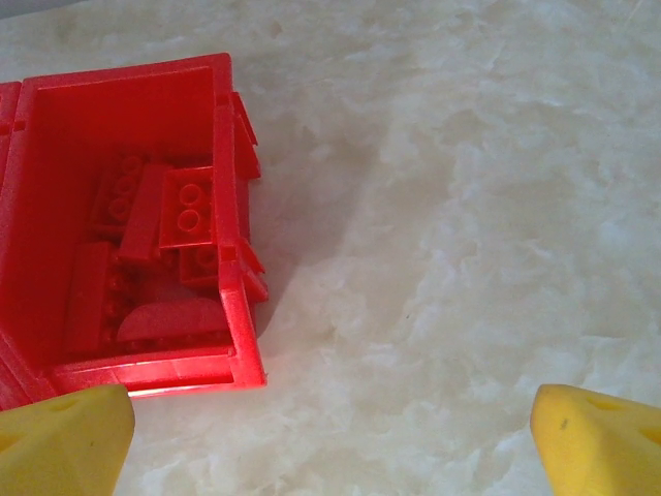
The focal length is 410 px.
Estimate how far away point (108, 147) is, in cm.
26.6
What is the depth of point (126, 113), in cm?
24.7
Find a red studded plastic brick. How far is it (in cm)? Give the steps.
Position in the image: (131, 284)
Edges: (116, 69), (136, 394)
Apparent span = √((136 − 116)² + (394 − 69)²) = 326 px
Actual span ≈ 18.0 cm
Depth = focal length × actual span ÷ apparent span = 410 × 18.0 ÷ 326 = 22.6 cm
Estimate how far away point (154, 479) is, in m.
0.23
